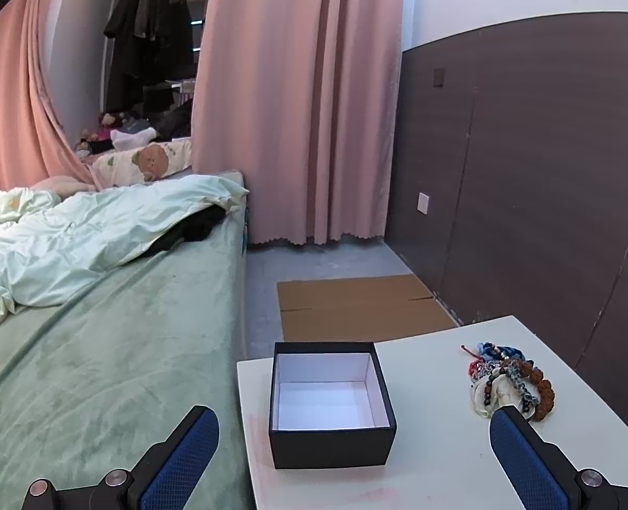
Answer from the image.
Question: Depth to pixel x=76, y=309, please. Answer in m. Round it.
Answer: 0.48 m.

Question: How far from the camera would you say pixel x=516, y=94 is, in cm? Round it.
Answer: 80 cm.

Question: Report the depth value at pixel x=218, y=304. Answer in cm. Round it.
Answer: 51 cm.

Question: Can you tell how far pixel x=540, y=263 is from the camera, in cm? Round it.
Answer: 77 cm.

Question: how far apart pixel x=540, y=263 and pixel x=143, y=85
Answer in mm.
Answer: 2511 mm.

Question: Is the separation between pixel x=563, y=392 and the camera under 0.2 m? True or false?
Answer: False.

